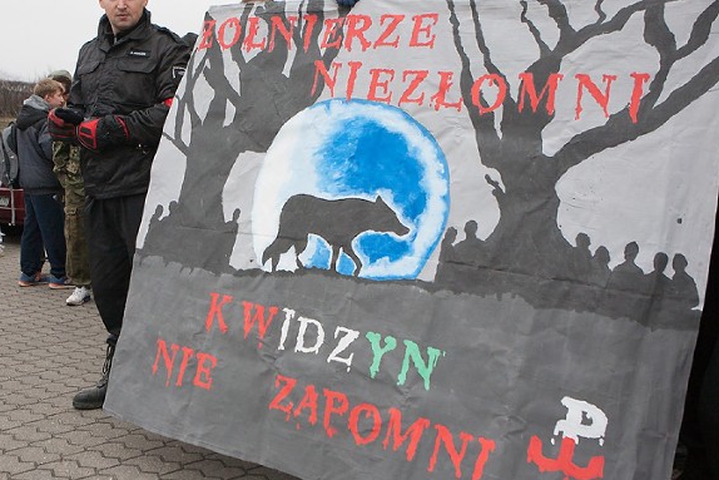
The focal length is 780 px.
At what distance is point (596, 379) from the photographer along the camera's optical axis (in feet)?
7.86

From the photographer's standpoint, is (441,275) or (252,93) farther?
(252,93)

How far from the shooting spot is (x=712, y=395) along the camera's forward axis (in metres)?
2.42

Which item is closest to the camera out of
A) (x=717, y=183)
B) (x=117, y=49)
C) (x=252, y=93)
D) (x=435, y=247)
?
(x=717, y=183)

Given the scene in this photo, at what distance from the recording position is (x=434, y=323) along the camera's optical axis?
2692mm

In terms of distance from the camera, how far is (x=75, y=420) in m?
3.82

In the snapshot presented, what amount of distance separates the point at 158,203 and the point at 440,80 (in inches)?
54.4

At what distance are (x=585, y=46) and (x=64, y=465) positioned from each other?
2.65m

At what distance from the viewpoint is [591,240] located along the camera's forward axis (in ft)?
8.16

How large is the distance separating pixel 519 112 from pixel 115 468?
86.2 inches

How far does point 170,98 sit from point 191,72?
37 centimetres

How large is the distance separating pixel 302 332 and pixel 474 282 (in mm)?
686

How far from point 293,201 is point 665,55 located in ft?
4.63

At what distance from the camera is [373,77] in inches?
118

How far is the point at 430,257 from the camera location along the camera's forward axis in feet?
9.06

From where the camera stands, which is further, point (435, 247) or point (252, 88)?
point (252, 88)

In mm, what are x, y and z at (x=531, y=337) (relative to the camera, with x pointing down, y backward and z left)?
(306, -2515, -538)

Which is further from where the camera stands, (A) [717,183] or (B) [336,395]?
(B) [336,395]

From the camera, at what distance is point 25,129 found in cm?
680

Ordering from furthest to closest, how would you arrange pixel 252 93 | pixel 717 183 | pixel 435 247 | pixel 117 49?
pixel 117 49, pixel 252 93, pixel 435 247, pixel 717 183

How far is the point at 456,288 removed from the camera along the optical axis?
269 cm

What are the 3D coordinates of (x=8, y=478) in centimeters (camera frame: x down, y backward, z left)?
(98, -315, 145)

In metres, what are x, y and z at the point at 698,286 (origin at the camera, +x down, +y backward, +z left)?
(0.13, -2.34, -0.97)
